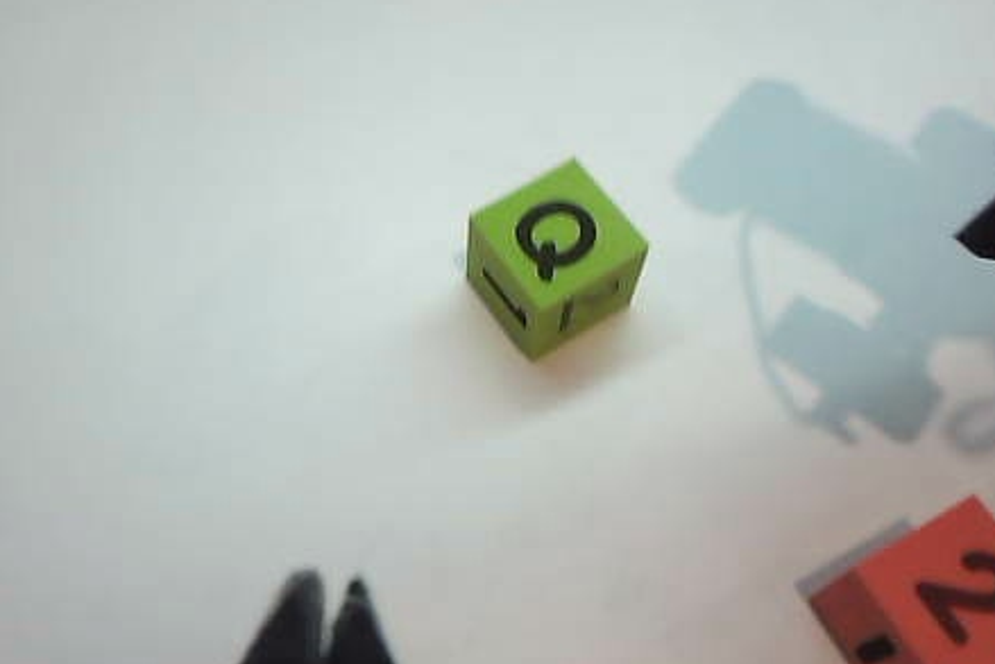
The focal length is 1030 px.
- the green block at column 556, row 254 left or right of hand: Right
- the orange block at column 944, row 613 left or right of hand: Right
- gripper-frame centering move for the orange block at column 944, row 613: Right by 17cm, down by 19cm
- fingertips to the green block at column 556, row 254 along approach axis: 27cm
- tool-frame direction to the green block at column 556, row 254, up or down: Down
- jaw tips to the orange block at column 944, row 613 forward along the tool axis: 16cm
